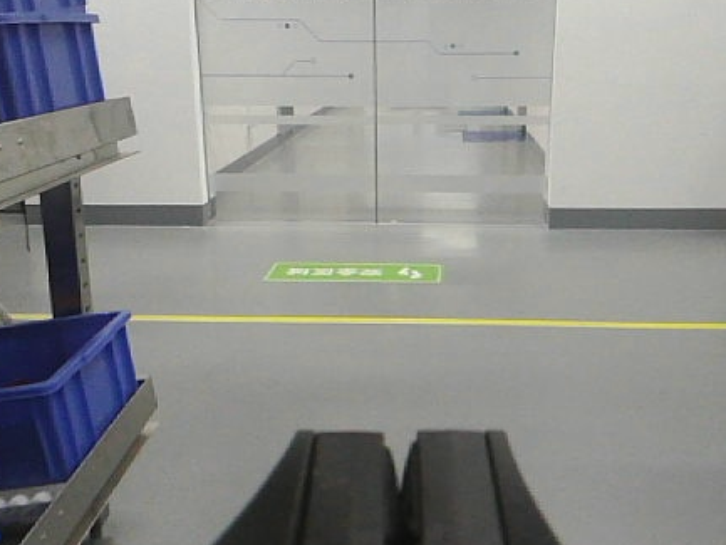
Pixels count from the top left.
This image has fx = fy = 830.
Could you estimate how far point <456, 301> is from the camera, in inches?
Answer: 124 in
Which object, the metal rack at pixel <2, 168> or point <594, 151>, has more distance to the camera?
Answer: point <594, 151>
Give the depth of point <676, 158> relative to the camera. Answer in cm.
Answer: 412 cm
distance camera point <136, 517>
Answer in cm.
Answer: 180 cm
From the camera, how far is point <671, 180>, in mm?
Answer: 4151 mm
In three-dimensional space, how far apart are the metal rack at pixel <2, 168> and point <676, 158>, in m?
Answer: 3.72 m
